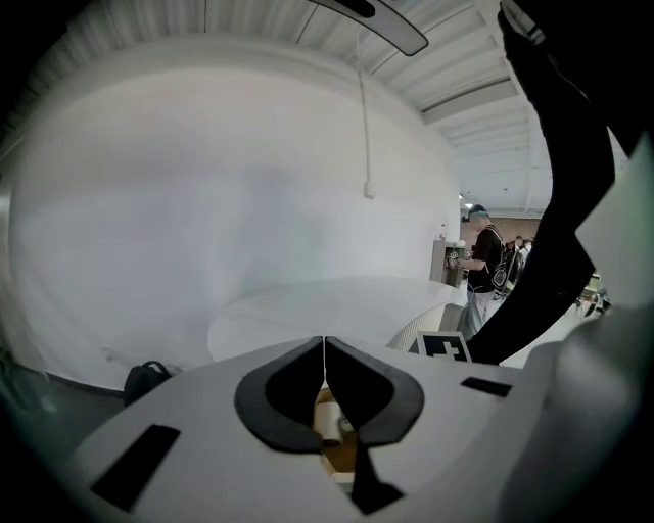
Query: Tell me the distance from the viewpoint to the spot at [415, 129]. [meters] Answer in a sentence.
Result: It's roughly 1.26 meters from the lens.
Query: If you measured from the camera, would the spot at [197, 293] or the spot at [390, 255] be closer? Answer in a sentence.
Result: Pretty sure it's the spot at [197, 293].
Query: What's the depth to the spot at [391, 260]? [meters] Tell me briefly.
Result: Close to 1.22 meters.
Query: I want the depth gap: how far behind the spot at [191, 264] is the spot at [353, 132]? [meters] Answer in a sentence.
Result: The spot at [353, 132] is farther by 0.31 meters.
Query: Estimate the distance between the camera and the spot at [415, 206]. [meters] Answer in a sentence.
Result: Its depth is about 1.30 meters.
